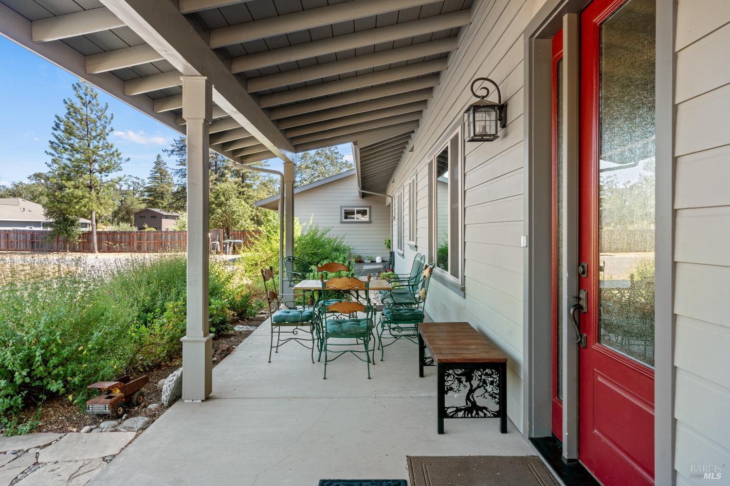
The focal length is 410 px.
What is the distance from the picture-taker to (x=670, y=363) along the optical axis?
4.13 feet

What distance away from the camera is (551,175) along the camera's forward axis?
2.22 metres

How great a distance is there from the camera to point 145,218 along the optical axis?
119 feet

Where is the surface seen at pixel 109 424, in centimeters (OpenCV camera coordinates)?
(-171, 121, 277)

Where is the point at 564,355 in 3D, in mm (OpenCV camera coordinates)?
(989, 562, 2055)

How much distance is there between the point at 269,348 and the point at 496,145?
3126mm

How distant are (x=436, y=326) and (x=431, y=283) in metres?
2.51

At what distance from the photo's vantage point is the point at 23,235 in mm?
18219

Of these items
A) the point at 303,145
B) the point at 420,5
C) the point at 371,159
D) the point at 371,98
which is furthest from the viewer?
the point at 371,159

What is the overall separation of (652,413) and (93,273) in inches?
199

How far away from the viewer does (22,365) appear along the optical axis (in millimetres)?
2883

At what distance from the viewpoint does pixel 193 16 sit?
2836mm

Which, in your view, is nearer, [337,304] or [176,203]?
[337,304]

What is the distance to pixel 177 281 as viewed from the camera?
5.26 meters

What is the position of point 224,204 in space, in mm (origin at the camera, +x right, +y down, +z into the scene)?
(-9252, -2549, 27281)

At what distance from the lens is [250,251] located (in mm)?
10352

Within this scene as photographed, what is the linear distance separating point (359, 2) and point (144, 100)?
2355 millimetres

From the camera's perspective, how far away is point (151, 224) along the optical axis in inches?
1394

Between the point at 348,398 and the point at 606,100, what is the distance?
2.50 meters

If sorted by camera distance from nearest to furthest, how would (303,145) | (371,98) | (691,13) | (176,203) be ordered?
(691,13) < (371,98) < (303,145) < (176,203)

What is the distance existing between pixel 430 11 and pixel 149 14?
84.2 inches

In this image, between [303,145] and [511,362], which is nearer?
[511,362]
